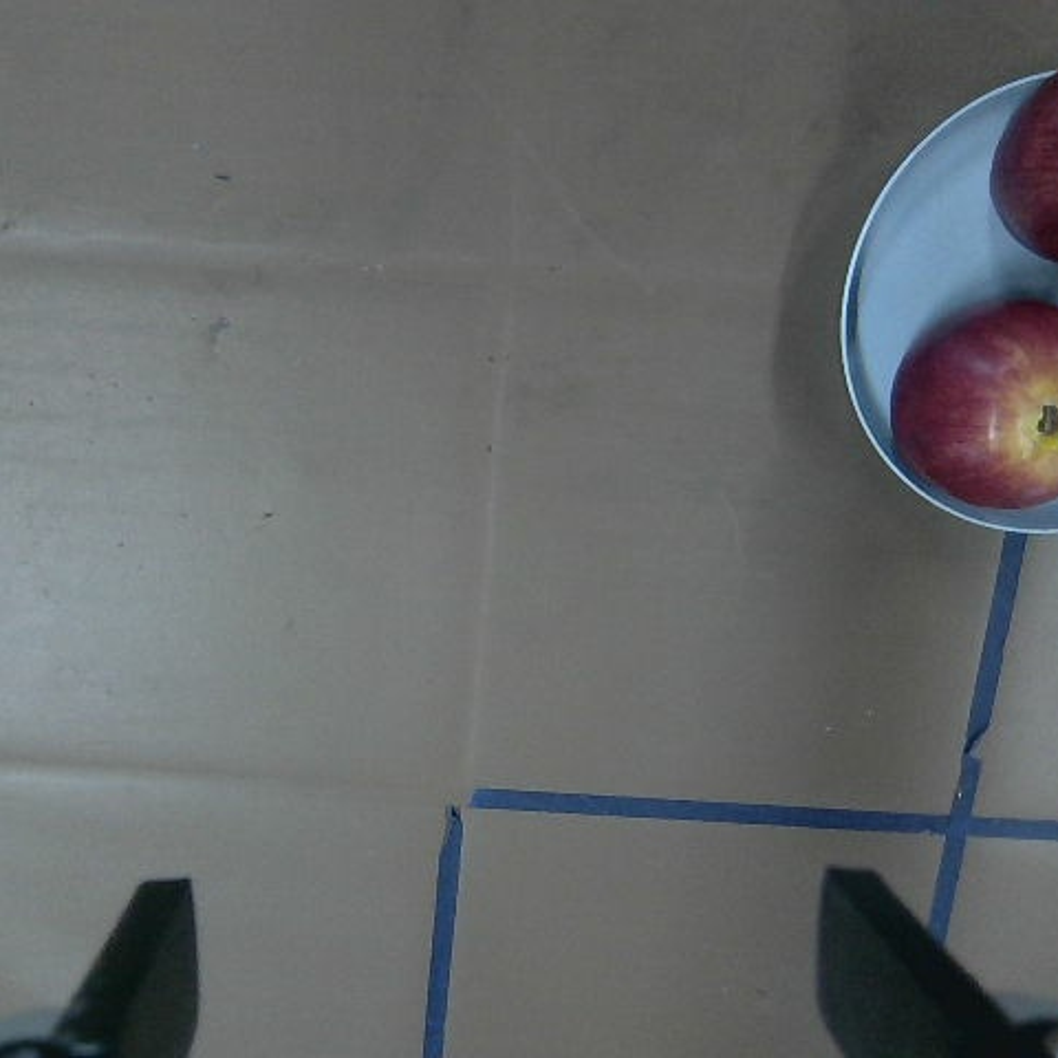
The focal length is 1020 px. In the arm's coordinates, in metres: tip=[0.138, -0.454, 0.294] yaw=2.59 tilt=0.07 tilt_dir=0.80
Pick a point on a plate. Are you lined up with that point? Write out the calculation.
Plate: at (937, 254)
Spot straight below the gripper: (464, 556)
Gap right in the image ≈ 0.196 m
Gap up in the image ≈ 0.126 m
Image right, in the arm's axes = (cos(yaw), sin(yaw)) = (cos(2.59), sin(2.59)) = (-0.852, 0.524)
Image up, in the arm's axes = (-sin(yaw), cos(yaw)) = (-0.524, -0.852)
Move = gap right * image right + gap up * image up = 0.196 * (-0.852, 0.524) + 0.126 * (-0.524, -0.852) = (-0.233, -0.005) m
Target = tip + move = (0.138, -0.454) + (-0.233, -0.005) = (-0.095, -0.459) m
Distance to move = sqrt((-0.233)^2 + (-0.005)^2) = 0.233 m
Lined up (within 0.02 m)? 0.233 >= 0.02, so no
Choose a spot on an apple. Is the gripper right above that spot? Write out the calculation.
Apple: at (1010, 395)
Spot straight below the gripper: (464, 556)
Gap right in the image ≈ 0.195 m
Gap up in the image ≈ 0.070 m
Image right, in the arm's axes = (cos(yaw), sin(yaw)) = (cos(2.59), sin(2.59)) = (-0.852, 0.524)
Image up, in the arm's axes = (-sin(yaw), cos(yaw)) = (-0.524, -0.852)
Move = gap right * image right + gap up * image up = 0.195 * (-0.852, 0.524) + 0.070 * (-0.524, -0.852) = (-0.203, 0.043) m
Target = tip + move = (0.138, -0.454) + (-0.203, 0.043) = (-0.065, -0.411) m
Distance to move = sqrt((-0.203)^2 + 0.043^2) = 0.208 m
Lined up (within 0.02 m)? 0.208 >= 0.02, so no
